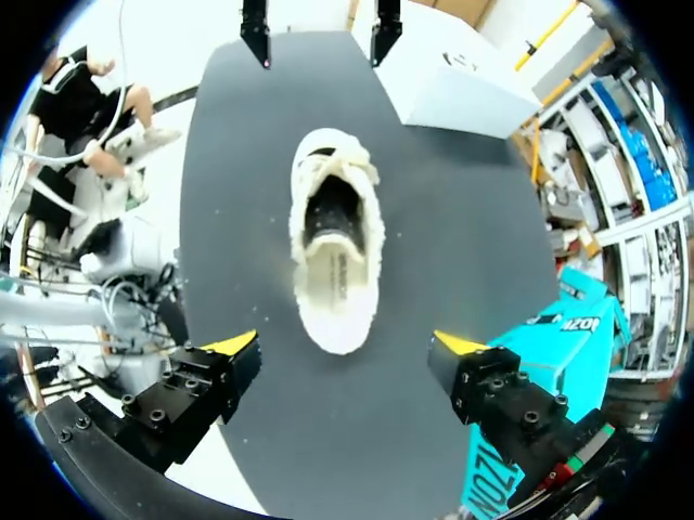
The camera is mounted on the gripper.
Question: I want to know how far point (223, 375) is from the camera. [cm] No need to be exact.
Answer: 7 cm

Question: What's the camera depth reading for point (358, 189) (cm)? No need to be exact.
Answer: 21 cm

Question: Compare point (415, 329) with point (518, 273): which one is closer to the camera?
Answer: point (415, 329)

